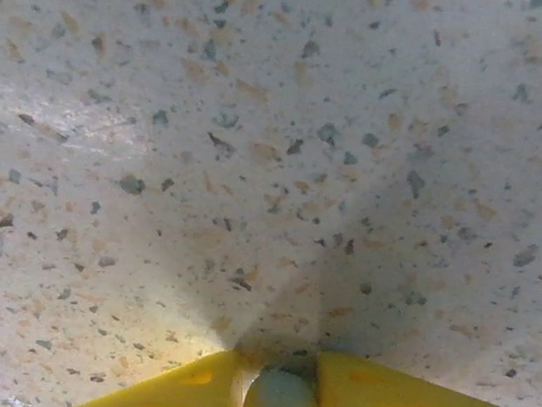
i need the depth for pixel [64, 20]
Options: 1.2 centimeters | 2.0 centimeters | 6.1 centimeters | 3.5 centimeters
6.1 centimeters
i need the depth for pixel [274, 319]
Options: 8.6 centimeters | 2.5 centimeters | 4.7 centimeters | 15.9 centimeters
8.6 centimeters
i need the depth for pixel [121, 175]
Options: 7.2 centimeters | 1.6 centimeters | 3.4 centimeters | 0.7 centimeters
7.2 centimeters
i need the depth for pixel [5, 78]
Options: 4.1 centimeters | 6.5 centimeters
6.5 centimeters
i need the depth for pixel [475, 338]
Options: 16.5 centimeters | 60.5 centimeters | 31.6 centimeters | 8.7 centimeters
8.7 centimeters
i need the depth for pixel [36, 53]
Options: 6.3 centimeters | 11.9 centimeters
6.3 centimeters
